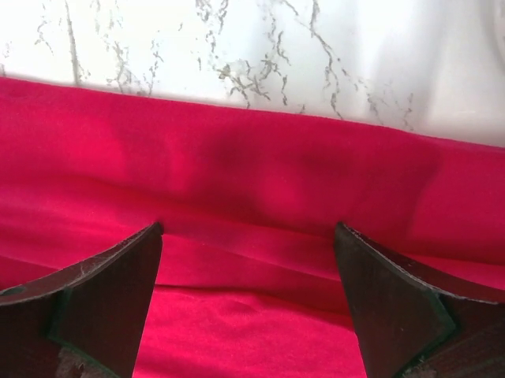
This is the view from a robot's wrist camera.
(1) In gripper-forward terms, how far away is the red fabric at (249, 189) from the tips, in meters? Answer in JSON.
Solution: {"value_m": 0.015}
